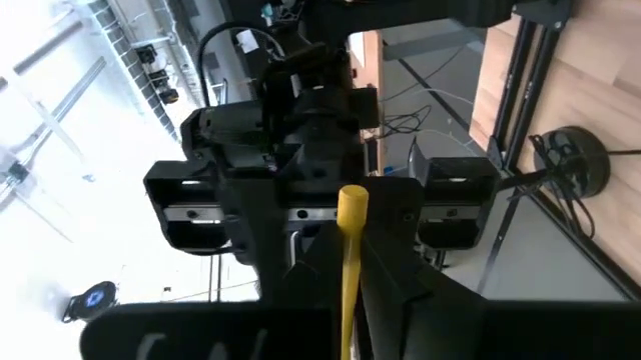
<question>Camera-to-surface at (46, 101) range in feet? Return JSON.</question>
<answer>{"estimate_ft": 10.4}</answer>
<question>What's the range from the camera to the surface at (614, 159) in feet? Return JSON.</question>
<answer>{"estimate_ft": 1.6}</answer>
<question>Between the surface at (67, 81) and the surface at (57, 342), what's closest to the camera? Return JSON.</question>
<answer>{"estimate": "surface at (57, 342)"}</answer>
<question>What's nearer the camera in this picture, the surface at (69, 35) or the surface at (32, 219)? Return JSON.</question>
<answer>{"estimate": "surface at (32, 219)"}</answer>
